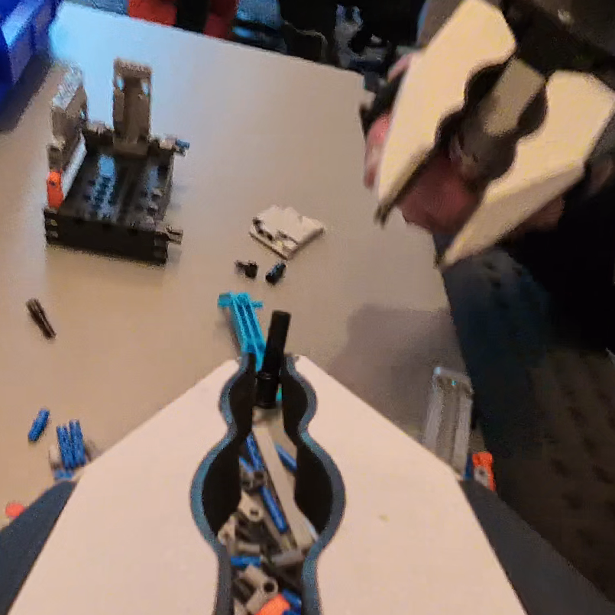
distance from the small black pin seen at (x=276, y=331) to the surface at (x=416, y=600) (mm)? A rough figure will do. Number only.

88

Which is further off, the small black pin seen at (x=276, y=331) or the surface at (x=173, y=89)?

surface at (x=173, y=89)

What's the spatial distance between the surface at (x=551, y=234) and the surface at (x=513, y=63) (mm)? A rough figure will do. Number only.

153

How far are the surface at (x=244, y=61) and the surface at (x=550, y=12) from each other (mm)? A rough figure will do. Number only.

467

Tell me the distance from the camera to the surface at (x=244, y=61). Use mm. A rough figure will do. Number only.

680

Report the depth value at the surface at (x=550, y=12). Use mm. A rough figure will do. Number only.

260

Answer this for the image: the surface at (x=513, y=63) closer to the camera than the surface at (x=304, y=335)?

yes

